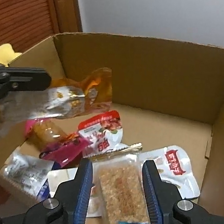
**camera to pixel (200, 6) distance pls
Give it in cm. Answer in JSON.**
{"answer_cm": 156.3}

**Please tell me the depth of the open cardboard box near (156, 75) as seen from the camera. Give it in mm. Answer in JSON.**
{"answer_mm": 293}

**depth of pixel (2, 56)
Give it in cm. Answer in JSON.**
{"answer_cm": 64.6}

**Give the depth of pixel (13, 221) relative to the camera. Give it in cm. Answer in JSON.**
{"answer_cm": 6.9}

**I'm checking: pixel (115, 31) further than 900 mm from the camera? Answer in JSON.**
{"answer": true}

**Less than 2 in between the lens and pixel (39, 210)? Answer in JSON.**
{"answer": false}

